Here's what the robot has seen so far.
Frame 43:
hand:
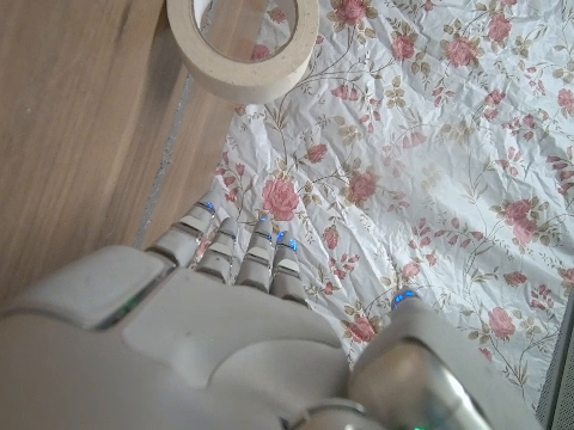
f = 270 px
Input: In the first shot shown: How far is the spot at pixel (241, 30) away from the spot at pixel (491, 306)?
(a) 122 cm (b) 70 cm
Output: b
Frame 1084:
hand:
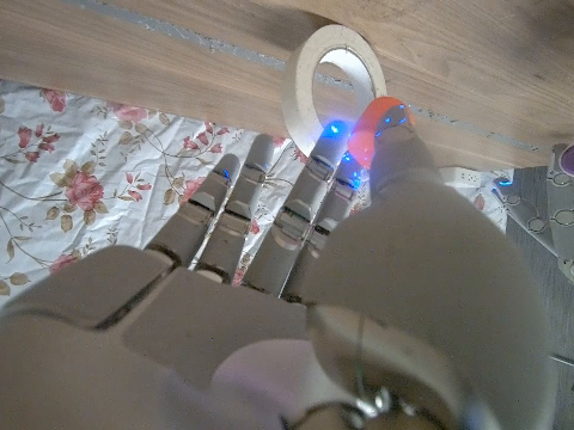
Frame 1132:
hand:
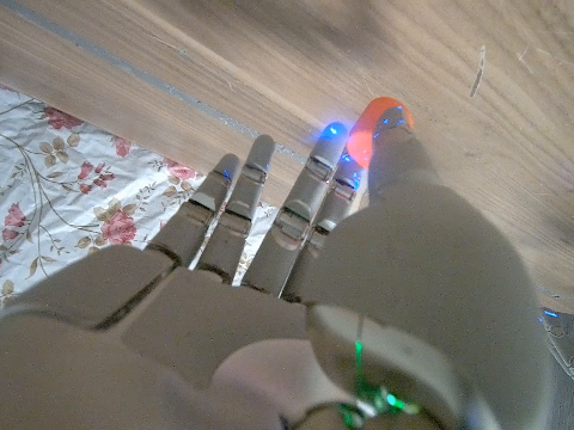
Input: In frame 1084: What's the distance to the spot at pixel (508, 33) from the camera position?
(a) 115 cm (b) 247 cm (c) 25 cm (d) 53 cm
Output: c
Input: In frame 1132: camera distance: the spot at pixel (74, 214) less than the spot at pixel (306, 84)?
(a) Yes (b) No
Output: b
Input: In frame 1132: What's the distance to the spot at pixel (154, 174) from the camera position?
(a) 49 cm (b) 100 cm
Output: a
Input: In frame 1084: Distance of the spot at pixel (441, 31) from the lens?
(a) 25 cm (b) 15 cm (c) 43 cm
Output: a
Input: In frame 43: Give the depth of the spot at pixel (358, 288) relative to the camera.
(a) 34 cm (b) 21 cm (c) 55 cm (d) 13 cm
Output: c
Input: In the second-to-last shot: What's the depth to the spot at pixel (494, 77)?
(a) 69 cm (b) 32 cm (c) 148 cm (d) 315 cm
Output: b
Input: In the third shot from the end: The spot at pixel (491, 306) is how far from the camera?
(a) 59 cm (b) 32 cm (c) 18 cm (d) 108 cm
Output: a
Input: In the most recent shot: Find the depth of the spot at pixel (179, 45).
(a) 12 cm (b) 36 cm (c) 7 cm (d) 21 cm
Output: d
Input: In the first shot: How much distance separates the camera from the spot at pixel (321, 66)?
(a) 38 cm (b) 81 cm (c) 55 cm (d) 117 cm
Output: c
